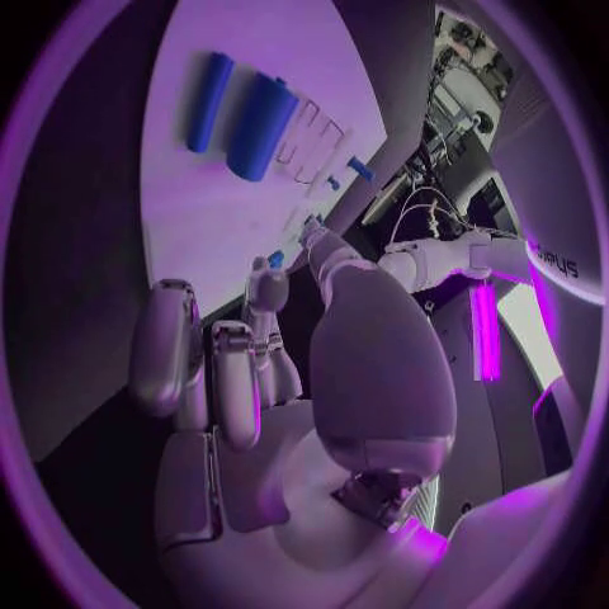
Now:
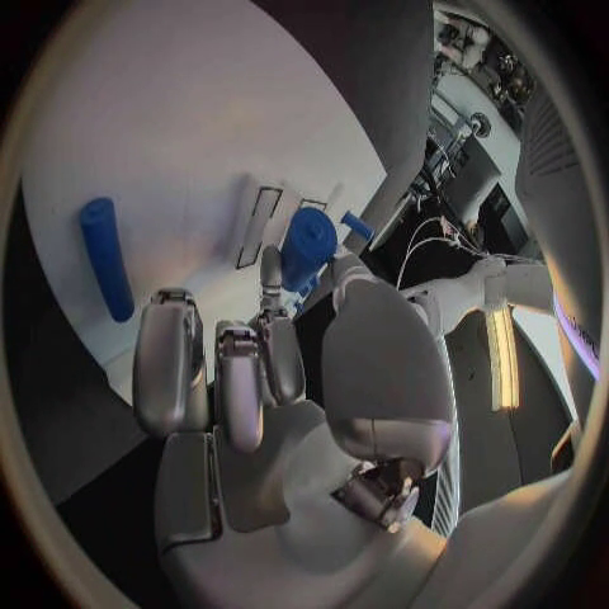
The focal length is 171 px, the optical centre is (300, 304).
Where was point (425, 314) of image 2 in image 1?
[414, 262]
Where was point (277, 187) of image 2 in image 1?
[317, 104]
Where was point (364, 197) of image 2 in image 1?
[368, 151]
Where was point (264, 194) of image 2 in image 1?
[309, 106]
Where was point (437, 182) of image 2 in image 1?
[433, 162]
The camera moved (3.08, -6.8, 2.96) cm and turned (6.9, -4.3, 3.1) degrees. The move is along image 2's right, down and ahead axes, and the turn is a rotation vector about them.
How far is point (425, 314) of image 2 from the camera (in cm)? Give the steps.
In image 1: (414, 262)
Lens distortion: too large to triangulate
Estimated depth ≈ 31.2 cm
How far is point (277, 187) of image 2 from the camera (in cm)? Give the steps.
In image 1: (317, 104)
Lens distortion: too large to triangulate
Estimated depth ≈ 9.5 cm
